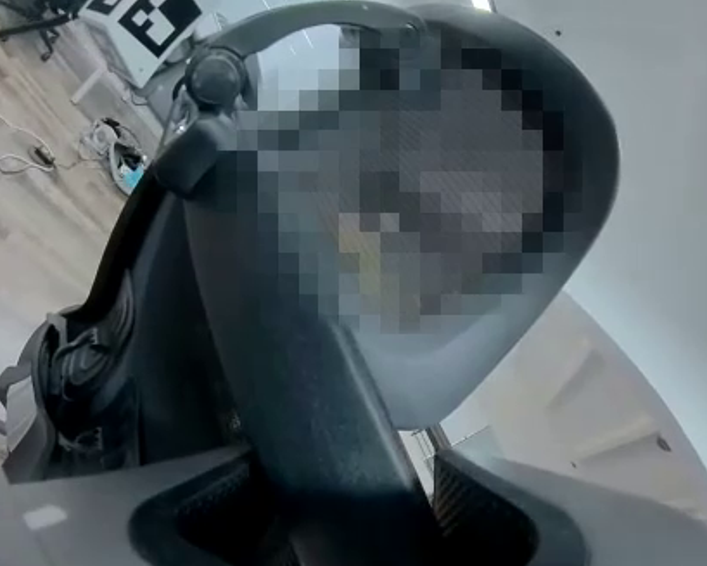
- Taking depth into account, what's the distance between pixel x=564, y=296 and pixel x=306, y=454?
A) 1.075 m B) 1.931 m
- B)
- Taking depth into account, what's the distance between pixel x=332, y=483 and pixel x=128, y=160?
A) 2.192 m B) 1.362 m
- A)
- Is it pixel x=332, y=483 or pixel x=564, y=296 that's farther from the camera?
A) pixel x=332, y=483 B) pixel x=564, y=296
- B)
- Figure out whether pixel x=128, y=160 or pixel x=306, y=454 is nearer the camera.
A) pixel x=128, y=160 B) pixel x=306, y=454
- B)
